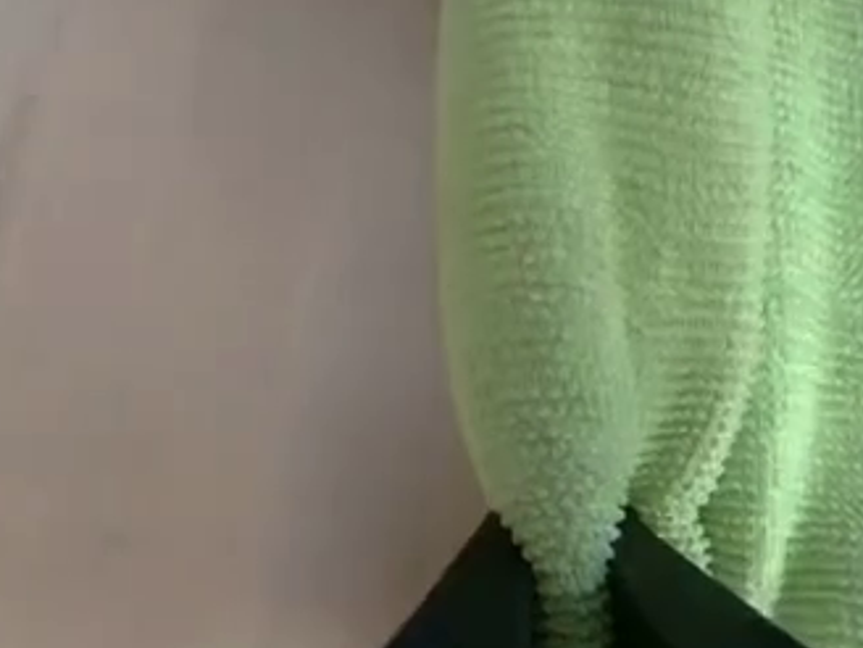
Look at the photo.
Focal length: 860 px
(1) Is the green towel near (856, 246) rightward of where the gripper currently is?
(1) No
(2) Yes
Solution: (2) Yes
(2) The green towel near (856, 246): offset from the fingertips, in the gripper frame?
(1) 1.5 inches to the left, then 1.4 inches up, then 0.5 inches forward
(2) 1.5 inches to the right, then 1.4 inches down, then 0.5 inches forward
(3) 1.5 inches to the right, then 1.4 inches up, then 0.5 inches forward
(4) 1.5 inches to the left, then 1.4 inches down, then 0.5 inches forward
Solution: (3) 1.5 inches to the right, then 1.4 inches up, then 0.5 inches forward
